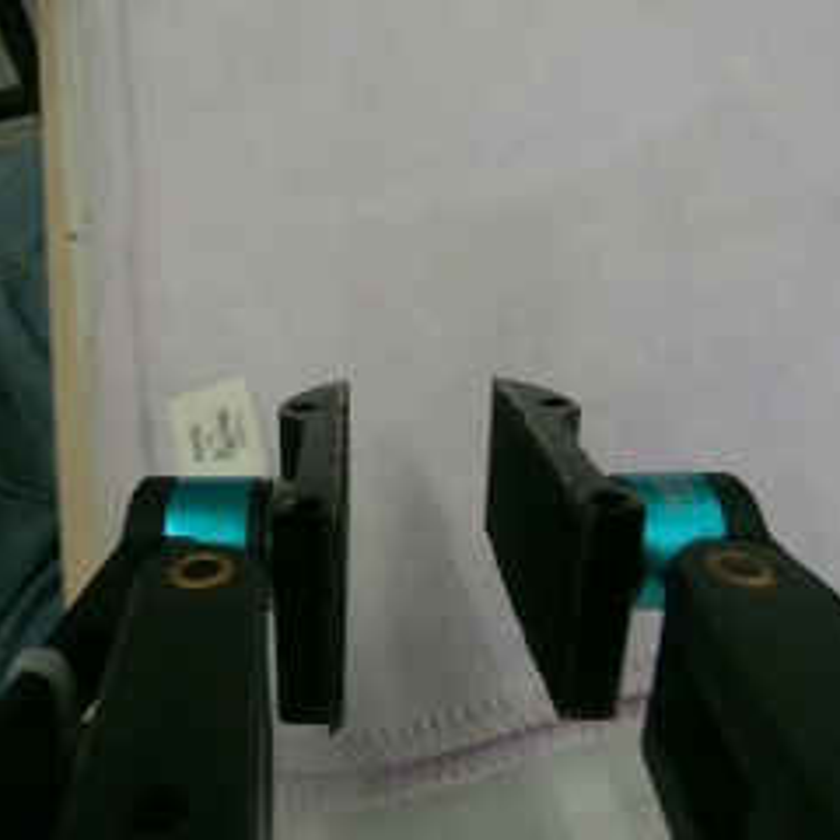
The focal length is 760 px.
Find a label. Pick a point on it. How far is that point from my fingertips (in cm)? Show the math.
Where the fingertips would meet: pixel (402, 463), depth ≈ 11.2 cm
Label: pixel (222, 421), depth ≈ 18.1 cm
Ahead = object depth - fingertip depth = 18.1 - 11.2 = 6.9 cm
Right of the fingertips ≈ -3.7 cm
Down from the fingertips ≈ -0.6 cm
Distance = √(ahead² + right² + down²) = √(6.9² + (-3.7)² + (-0.6)²) = 7.9 cm
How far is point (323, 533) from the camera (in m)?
0.075
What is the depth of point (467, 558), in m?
0.154
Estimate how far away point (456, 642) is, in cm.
14.6
